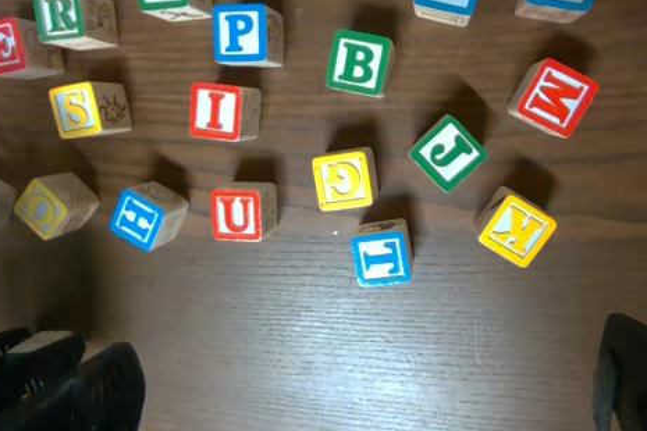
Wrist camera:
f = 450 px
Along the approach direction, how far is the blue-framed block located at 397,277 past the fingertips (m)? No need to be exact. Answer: Roughly 0.14 m.
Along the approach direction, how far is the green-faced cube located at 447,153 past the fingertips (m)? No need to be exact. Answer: Roughly 0.15 m.
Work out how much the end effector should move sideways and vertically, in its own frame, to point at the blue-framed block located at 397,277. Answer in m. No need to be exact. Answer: It's 0.02 m right and 0.07 m down in the gripper's frame.
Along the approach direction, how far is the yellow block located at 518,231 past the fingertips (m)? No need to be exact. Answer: Roughly 0.14 m.
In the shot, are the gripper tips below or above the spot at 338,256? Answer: In the shot, the gripper tips are below the spot at 338,256.
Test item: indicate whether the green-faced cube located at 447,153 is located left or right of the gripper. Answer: Going by the photo, right.
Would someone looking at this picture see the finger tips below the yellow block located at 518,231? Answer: Yes.
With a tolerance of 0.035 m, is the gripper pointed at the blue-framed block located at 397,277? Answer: no
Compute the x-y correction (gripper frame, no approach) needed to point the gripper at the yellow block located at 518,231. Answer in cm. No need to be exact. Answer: To line the gripper up with the yellow block located at 518,231 in its own frame, it should move 9 cm right and 4 cm down.
